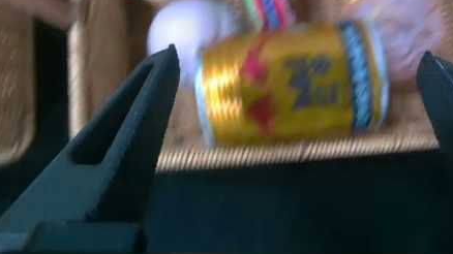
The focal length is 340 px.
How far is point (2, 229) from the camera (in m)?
0.06
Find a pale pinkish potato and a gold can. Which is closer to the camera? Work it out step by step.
Pale pinkish potato: at (391, 1), depth: about 20.9 cm
Gold can: at (292, 84), depth: about 17.3 cm
Comparison: 17.3 < 20.9
Closer: gold can
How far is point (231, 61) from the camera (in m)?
0.18
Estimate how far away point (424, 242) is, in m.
0.26
